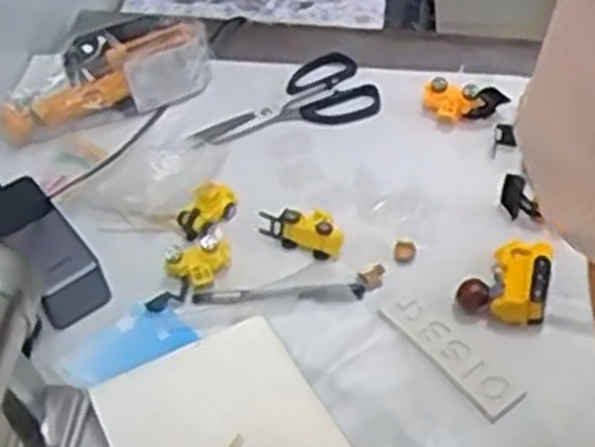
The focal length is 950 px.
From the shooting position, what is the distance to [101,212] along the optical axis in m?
0.851

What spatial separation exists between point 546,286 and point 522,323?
0.119 feet

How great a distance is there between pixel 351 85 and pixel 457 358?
1.025ft

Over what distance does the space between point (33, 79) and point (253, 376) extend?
376mm

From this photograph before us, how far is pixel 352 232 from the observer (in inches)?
32.78

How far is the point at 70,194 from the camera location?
0.830m

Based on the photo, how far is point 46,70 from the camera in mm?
909

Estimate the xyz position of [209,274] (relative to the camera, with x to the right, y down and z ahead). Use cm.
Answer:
(-7.2, 4.2, 79.1)

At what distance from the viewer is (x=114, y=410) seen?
0.719 m

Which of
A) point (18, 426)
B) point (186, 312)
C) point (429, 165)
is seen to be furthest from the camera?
point (429, 165)

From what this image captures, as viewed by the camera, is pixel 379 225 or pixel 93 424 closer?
pixel 93 424

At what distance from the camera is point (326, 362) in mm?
746

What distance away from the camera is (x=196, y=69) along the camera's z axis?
3.037 ft

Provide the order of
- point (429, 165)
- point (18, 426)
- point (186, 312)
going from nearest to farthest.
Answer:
point (18, 426) → point (186, 312) → point (429, 165)

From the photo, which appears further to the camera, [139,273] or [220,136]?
[220,136]

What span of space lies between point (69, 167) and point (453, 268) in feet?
1.200

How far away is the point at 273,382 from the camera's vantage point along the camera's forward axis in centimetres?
72.9

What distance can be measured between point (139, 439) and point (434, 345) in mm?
231

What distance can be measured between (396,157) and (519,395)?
267 mm

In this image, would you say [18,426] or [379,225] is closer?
[18,426]

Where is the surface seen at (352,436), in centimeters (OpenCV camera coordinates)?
(4.1, 15.6, 70.5)

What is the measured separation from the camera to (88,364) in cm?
75.4

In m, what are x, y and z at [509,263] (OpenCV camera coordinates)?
(0.171, 0.032, 0.760)
